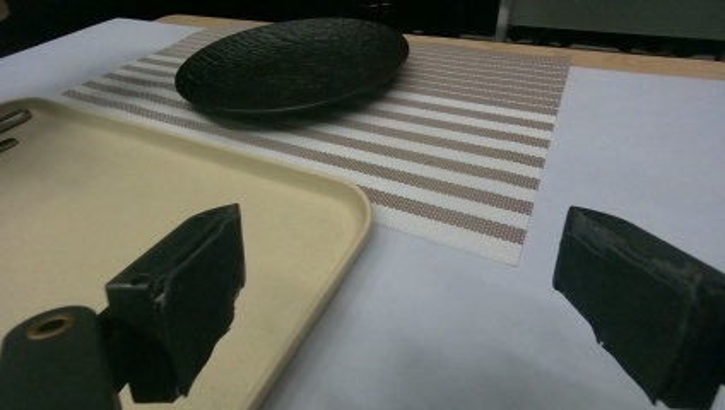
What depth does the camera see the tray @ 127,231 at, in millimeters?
212
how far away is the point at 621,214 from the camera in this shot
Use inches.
7.7
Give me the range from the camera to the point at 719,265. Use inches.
6.5
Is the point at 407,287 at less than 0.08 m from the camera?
no
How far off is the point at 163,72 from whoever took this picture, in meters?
0.395
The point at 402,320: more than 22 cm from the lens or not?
no
